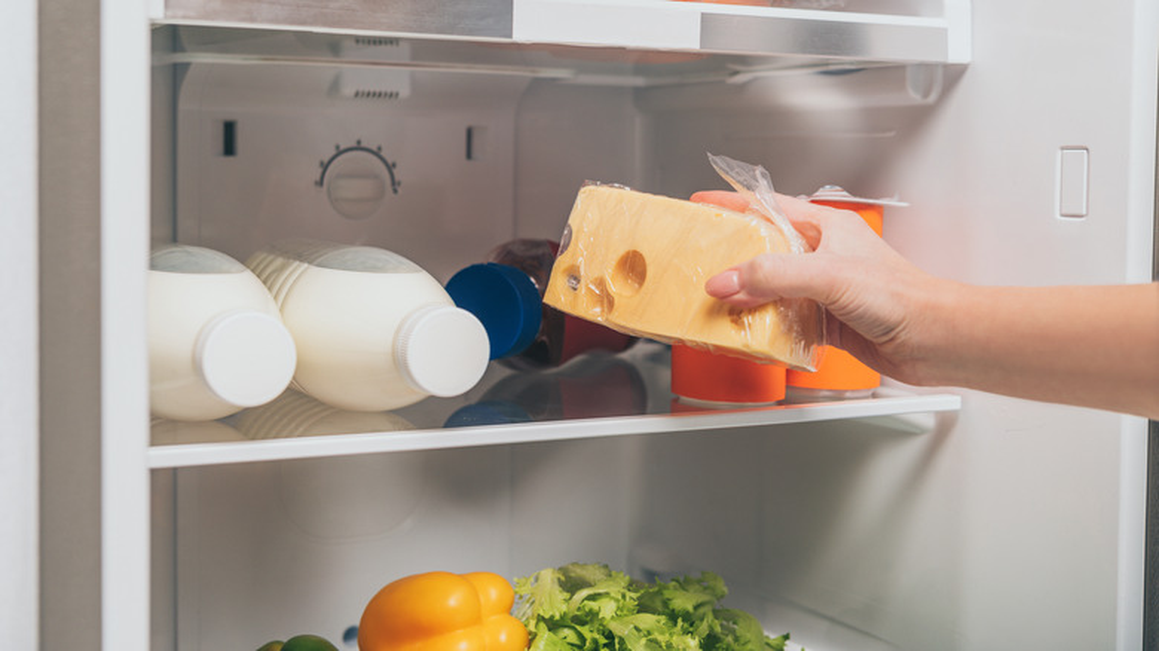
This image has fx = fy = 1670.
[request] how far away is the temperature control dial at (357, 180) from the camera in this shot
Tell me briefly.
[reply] The camera is 42.6 inches from the temperature control dial at (357, 180).
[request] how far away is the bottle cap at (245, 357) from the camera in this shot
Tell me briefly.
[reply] The camera is 30.8 inches from the bottle cap at (245, 357).
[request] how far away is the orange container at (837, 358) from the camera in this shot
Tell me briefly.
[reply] The camera is 37.5 inches from the orange container at (837, 358).
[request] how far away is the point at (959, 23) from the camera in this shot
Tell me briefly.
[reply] The camera is 35.8 inches from the point at (959, 23).
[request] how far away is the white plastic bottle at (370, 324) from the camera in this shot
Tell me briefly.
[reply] The camera is 32.4 inches from the white plastic bottle at (370, 324).
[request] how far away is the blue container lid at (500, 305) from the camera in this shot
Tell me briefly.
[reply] The camera is 39.0 inches from the blue container lid at (500, 305).
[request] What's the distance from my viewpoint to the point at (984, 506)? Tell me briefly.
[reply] It's 36.4 inches away.
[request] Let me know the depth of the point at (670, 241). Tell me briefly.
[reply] Somewhere near 32.1 inches.
